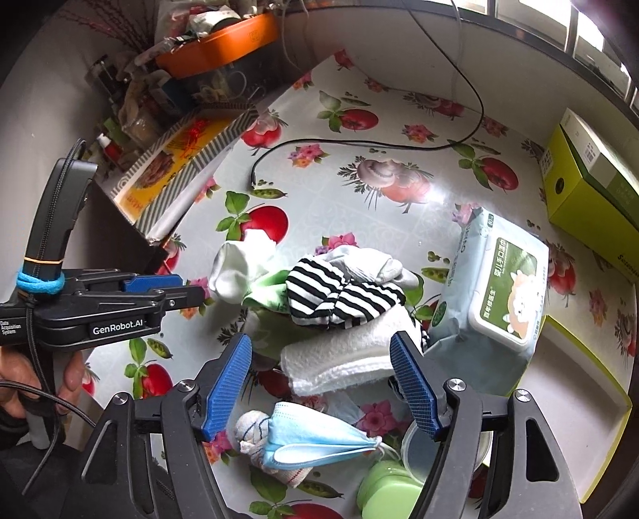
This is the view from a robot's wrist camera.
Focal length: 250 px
Of pixel [227, 90] and pixel [348, 303], the lower depth value goes to pixel [348, 303].
Measured from the camera, pixel [157, 310] is 125 mm away.
Pixel [394, 77] sits 360 mm from the camera.
Pixel [227, 90] and pixel [157, 310] sit about 506 mm from each other.
Along the camera's viewing axis, pixel [183, 407] is 61 mm out.
The range from the camera to pixel [200, 322] is 263 mm.
The distance from the camera to pixel [425, 232] is 256 mm.
From pixel [200, 322] to pixel [394, 77] it is 543 mm.
